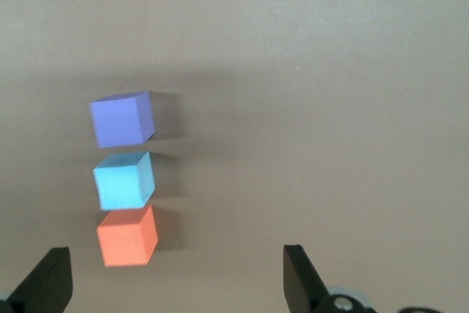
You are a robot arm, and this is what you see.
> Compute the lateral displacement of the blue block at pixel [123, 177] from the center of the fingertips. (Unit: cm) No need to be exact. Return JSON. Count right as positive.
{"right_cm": -9}
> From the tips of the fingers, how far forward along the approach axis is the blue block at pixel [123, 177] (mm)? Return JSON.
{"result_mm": 302}
